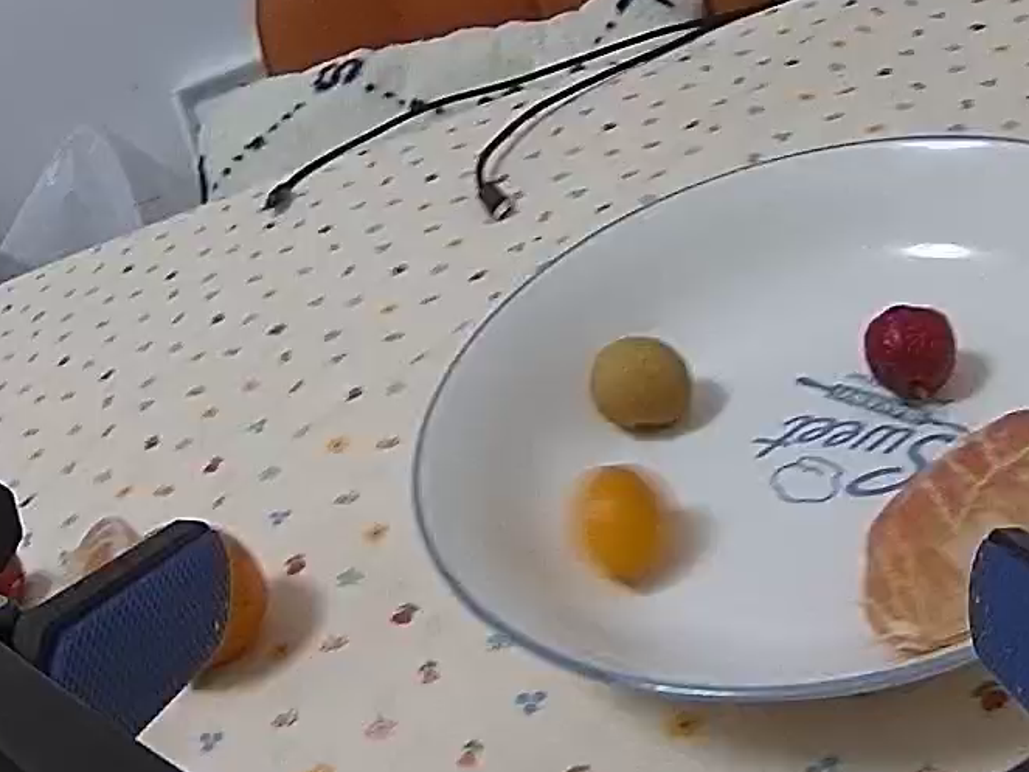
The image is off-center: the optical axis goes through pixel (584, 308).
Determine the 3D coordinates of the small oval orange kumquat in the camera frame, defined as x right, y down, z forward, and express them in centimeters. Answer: (0.5, 6.3, 26.8)
